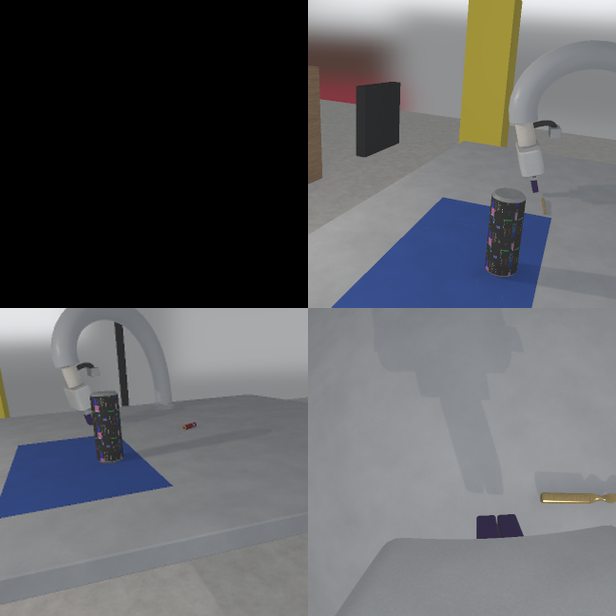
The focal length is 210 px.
Question: camera to the spot at pixel (x=311, y=524) distance pls
(Unit: cm) Number only.
Answer: 16.9

Question: How far from the spot at pixel (x=585, y=394) is the spot at pixel (x=483, y=456) in cm? Number only.
Answer: 9.9

Question: Let me know whether the spot at pixel (x=410, y=405) is farther from the camera than 30 centimetres. Write 1 for yes and 0 for no.
Answer: 0

